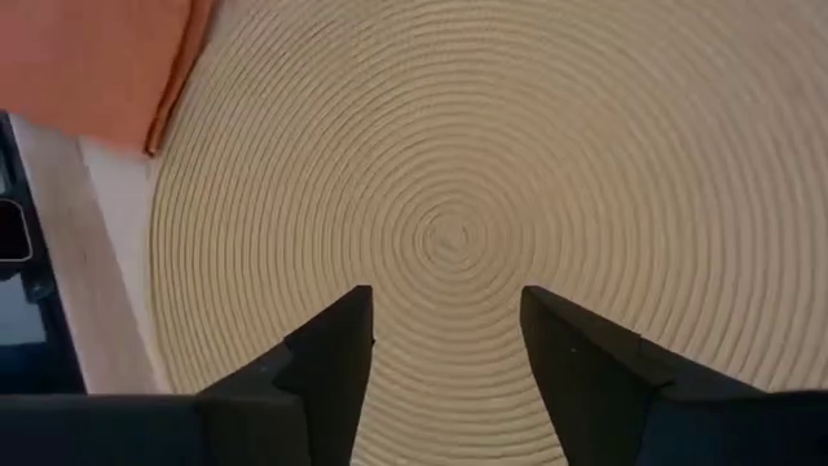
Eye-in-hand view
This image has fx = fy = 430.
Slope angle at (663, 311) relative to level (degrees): 1
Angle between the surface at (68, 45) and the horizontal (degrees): 3
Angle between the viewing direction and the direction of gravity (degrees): 15
